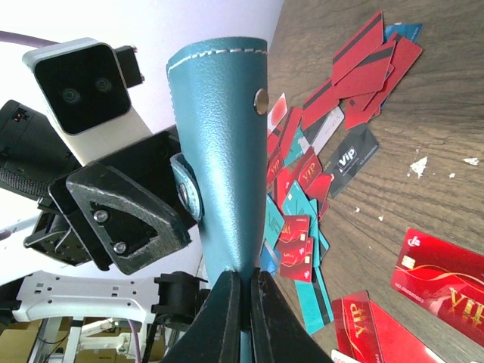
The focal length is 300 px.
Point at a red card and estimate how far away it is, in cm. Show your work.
Pixel: (437, 274)
Edges: (435, 315), (461, 248)
Apparent span = √((461 - 435)² + (315 - 248)²) = 72 px
Real span ≈ 5.3 cm
Depth = focal length × real span / apparent span = 300 × 5.3 / 72 = 22.1 cm
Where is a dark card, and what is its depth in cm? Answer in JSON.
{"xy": [360, 145], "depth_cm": 32.8}
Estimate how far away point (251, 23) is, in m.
0.71
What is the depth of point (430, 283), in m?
0.22
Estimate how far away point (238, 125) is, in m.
0.08
